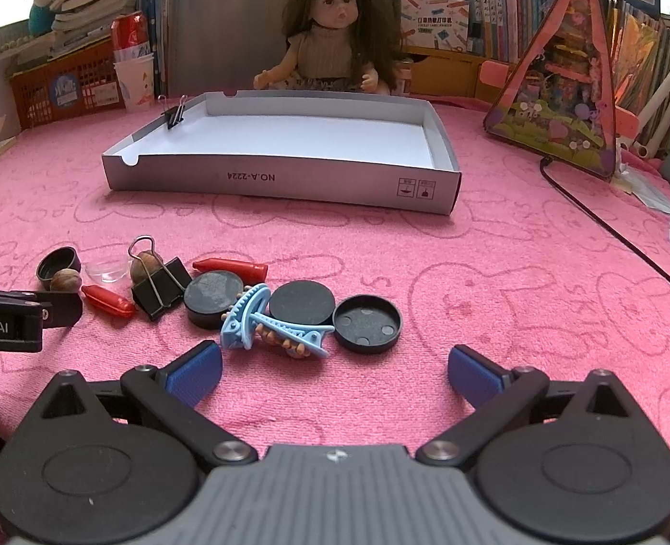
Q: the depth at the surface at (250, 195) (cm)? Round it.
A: 27 centimeters
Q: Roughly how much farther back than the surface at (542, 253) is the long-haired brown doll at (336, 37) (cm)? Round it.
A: 21 centimeters
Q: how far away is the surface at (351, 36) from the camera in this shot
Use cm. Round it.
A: 44 centimeters
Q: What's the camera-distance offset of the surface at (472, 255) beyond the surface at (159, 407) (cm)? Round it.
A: 15 centimeters
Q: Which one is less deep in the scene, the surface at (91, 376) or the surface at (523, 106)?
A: the surface at (91, 376)
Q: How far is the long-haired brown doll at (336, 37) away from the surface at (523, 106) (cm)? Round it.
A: 28 centimeters
